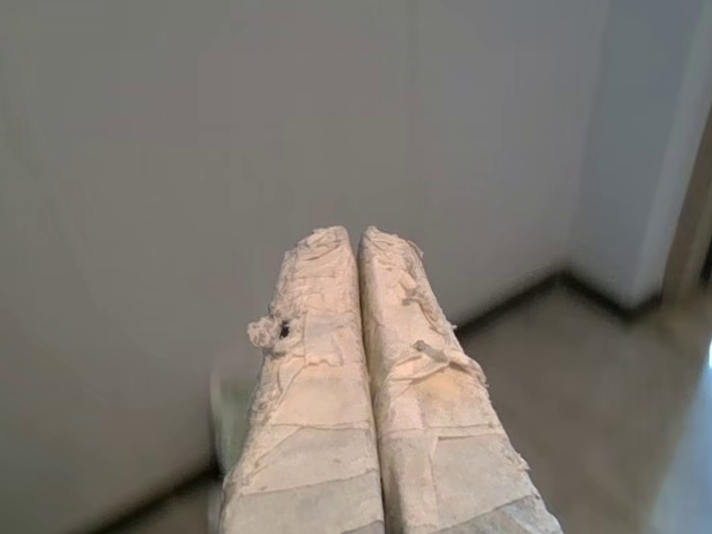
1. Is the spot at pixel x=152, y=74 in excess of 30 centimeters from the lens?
Yes
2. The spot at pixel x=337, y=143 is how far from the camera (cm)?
Approx. 92.4 centimeters
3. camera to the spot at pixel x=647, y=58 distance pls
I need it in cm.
Approx. 113.2 centimeters
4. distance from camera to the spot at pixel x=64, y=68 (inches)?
Approx. 25.9 inches
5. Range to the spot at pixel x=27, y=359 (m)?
Approx. 0.777 meters
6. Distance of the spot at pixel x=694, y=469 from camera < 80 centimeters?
No
